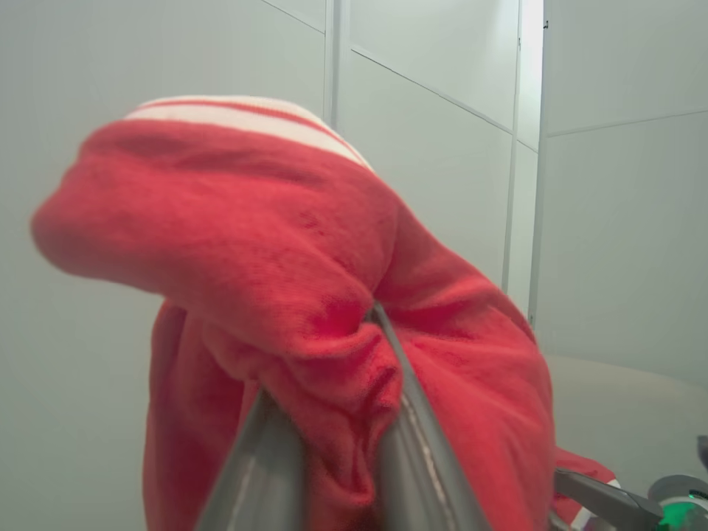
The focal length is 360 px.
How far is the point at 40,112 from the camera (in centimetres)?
45.7

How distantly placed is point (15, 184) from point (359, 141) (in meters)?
0.631

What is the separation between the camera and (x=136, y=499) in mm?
604

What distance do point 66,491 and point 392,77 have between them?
41.37 inches

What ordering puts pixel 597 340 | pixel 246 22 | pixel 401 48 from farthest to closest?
1. pixel 597 340
2. pixel 401 48
3. pixel 246 22

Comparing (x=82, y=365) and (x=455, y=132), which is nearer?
(x=82, y=365)

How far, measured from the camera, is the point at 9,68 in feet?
1.399

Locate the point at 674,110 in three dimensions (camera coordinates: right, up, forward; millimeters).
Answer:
(900, 434, 988)

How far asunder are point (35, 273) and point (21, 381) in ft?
0.505

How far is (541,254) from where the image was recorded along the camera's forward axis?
127.5 centimetres

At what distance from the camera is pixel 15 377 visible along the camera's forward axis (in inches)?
18.54

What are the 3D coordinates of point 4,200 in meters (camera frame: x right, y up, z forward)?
(-0.460, 0.086, 0.441)

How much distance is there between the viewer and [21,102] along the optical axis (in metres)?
0.441

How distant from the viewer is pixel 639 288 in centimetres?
106.9

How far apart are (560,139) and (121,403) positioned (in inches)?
55.21

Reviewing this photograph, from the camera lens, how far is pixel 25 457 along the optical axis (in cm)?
48.6

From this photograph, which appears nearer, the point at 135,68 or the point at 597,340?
the point at 135,68

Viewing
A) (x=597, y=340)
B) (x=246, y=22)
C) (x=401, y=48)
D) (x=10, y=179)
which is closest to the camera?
(x=10, y=179)

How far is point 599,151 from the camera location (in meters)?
1.126

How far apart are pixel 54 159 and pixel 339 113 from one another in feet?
1.754

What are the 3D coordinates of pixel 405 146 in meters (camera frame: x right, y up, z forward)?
(0.134, 0.315, 0.953)

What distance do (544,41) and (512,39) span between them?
110 mm

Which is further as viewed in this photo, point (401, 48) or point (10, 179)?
point (401, 48)
